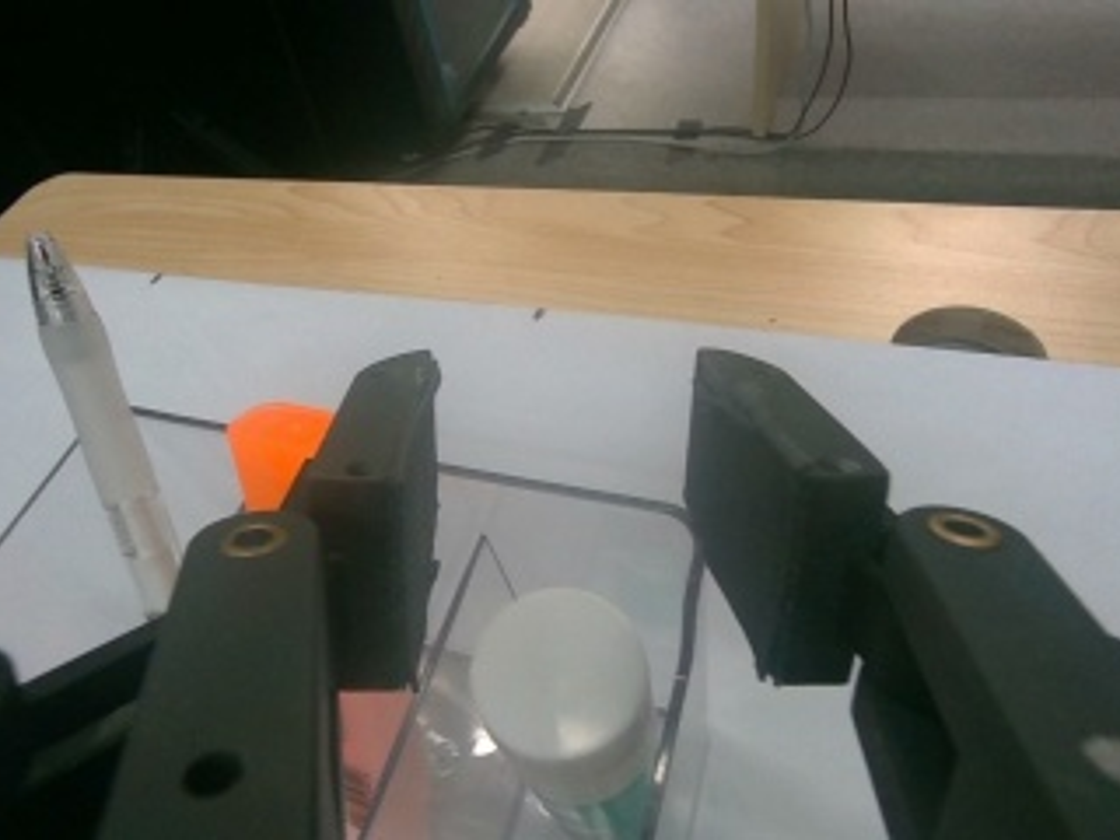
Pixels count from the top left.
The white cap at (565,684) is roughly 1.0 in across.
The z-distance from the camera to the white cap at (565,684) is 4.2 in.
